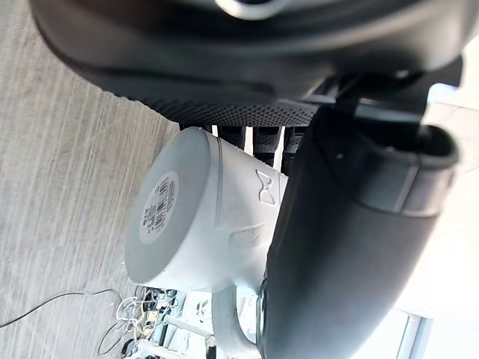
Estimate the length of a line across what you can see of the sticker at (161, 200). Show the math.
Actual span ~ 3.3 cm
Edges: (143, 241), (174, 172)
Span in pixels = sqrt((174 - 143)**2 + (241 - 172)**2) = 76 px
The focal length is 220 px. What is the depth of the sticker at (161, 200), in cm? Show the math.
Distance = focal length * actual span / span in pixels = 220 * 3.3 / 76 = 9.6 cm
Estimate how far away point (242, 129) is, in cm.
11.9
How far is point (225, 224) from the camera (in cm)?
7.7
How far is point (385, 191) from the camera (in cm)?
4.2
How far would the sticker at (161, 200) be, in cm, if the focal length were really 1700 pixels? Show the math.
Distance = focal length * actual span / span in pixels = 1700 * 3.3 / 76 = 73.8 cm
